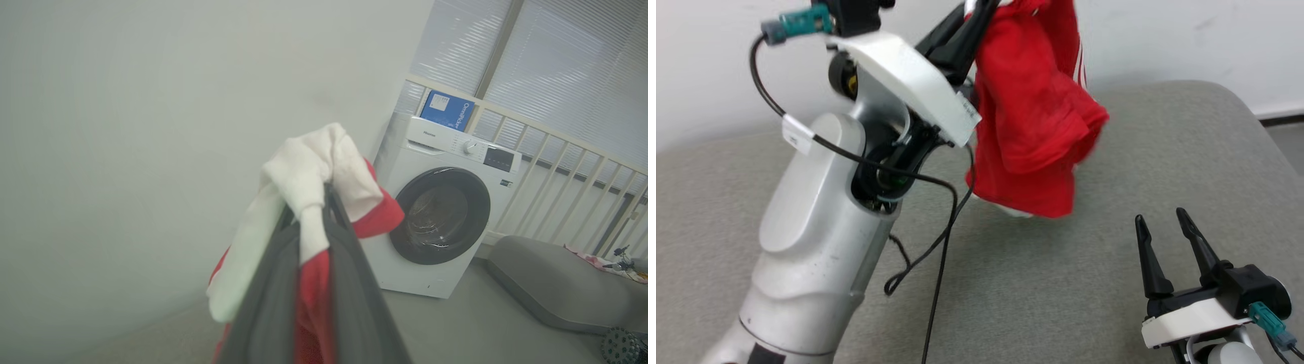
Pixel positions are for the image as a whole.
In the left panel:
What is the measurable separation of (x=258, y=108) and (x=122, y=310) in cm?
49.9

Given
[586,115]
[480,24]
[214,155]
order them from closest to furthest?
1. [214,155]
2. [480,24]
3. [586,115]

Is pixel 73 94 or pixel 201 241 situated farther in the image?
pixel 201 241

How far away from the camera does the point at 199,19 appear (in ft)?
1.428

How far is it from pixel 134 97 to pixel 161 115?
0.158 feet

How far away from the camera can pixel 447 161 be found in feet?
2.714

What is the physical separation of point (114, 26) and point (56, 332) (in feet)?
1.705

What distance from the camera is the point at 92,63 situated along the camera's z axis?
323mm

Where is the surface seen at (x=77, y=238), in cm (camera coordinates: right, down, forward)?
(-39.5, 10.6, 37.6)

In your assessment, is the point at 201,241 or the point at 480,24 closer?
the point at 201,241

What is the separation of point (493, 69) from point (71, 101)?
1738 millimetres

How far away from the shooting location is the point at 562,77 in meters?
1.405

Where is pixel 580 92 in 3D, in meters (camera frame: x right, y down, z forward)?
(1.585, -0.499, 1.428)

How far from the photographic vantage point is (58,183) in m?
0.337

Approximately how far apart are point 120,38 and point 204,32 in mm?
146

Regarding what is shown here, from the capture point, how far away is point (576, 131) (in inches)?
58.71

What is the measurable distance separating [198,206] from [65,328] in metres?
0.307

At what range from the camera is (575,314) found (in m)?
0.945

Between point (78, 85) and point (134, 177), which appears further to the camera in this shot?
point (134, 177)

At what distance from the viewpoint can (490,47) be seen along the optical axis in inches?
52.81

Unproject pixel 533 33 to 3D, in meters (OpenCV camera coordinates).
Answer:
(1.186, -0.794, 1.322)

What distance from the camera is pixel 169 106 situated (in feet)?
1.412

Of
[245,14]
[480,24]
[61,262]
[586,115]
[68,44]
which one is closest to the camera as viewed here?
[68,44]
